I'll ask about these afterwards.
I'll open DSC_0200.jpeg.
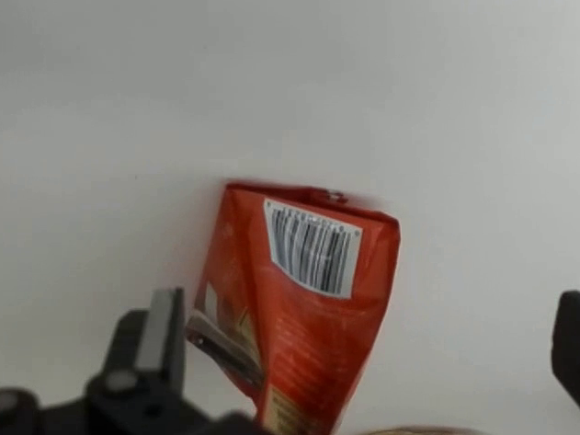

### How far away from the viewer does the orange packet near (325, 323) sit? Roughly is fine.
241 millimeters

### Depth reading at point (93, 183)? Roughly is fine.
250 millimeters

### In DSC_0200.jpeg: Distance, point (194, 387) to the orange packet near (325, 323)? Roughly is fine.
168 millimeters

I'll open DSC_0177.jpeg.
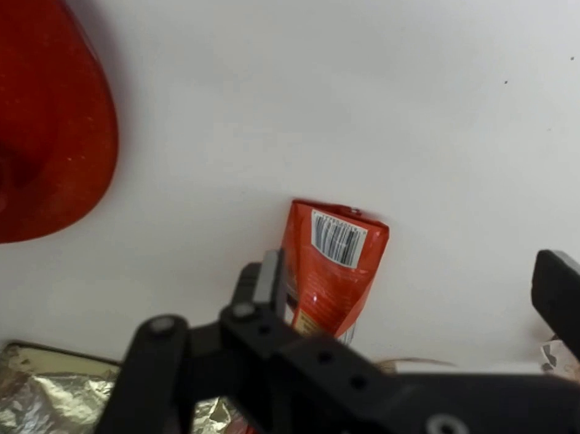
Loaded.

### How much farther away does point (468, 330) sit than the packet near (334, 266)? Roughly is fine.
132 millimeters

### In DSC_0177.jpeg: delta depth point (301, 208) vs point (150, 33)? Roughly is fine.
66 millimeters

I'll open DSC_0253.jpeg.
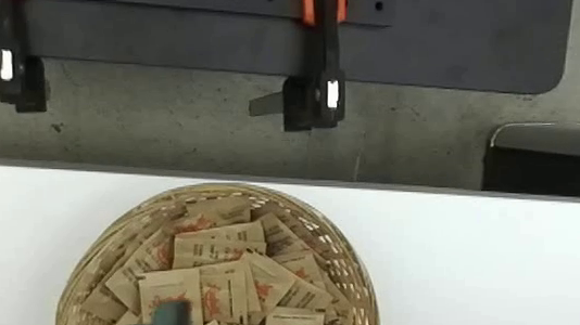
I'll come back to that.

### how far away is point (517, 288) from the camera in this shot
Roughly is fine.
663 millimeters

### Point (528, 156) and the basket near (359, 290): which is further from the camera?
point (528, 156)

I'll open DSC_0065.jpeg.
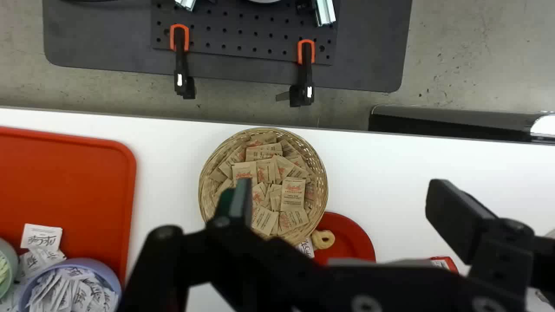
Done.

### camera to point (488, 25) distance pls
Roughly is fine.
1643 millimeters

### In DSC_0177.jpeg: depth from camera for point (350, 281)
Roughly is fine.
286 millimeters

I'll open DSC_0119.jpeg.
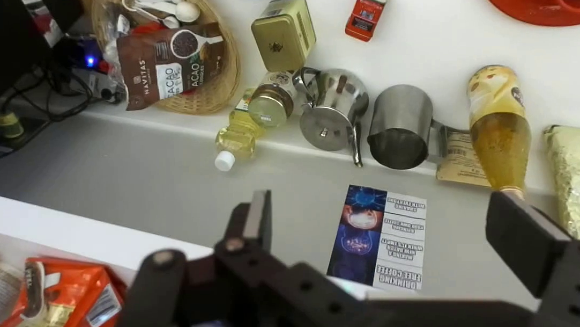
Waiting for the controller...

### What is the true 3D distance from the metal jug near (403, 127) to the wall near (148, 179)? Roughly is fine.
465 millimeters

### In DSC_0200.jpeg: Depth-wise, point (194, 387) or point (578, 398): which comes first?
point (578, 398)

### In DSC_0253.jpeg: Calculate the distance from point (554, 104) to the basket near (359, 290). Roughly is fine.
1204 millimeters

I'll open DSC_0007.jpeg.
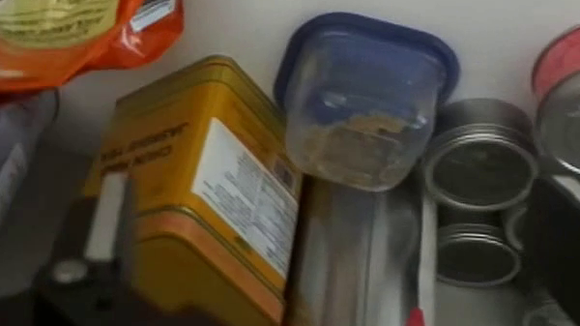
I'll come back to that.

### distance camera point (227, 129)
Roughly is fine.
328 millimeters

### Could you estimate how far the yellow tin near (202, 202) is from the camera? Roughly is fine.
298 millimeters

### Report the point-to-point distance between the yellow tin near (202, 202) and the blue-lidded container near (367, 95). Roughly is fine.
84 millimeters

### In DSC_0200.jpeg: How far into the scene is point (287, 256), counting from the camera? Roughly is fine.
242 millimeters

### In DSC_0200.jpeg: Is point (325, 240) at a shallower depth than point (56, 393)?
yep

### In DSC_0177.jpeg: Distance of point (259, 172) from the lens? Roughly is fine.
294 millimeters

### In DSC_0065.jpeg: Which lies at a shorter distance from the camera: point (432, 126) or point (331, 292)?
point (331, 292)

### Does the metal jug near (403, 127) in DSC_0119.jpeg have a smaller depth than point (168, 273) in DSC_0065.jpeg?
nope

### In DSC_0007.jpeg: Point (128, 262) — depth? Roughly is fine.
127 millimeters

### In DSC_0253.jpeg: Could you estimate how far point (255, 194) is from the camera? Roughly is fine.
563 millimeters

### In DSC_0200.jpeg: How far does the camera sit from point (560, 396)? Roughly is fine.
425 millimeters

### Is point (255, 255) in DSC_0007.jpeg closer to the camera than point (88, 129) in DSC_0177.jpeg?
nope

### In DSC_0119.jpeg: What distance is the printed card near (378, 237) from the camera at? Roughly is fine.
607 millimeters

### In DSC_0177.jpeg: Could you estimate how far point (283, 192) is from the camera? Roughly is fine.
306 millimeters

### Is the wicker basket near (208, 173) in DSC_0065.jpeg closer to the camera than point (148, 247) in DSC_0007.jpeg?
nope

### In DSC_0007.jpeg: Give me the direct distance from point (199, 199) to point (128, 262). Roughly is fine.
170 millimeters

